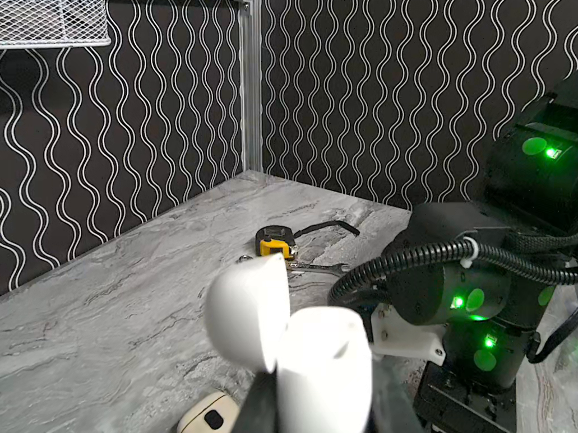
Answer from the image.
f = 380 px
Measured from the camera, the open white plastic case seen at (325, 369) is 77 mm away.
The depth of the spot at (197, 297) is 562 mm.
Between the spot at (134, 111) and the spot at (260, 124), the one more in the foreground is the spot at (134, 111).
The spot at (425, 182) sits 797 mm from the camera.
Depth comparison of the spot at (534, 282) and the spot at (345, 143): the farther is the spot at (345, 143).
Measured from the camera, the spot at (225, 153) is 958 mm away.
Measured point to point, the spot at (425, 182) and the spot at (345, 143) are 206 mm apart.
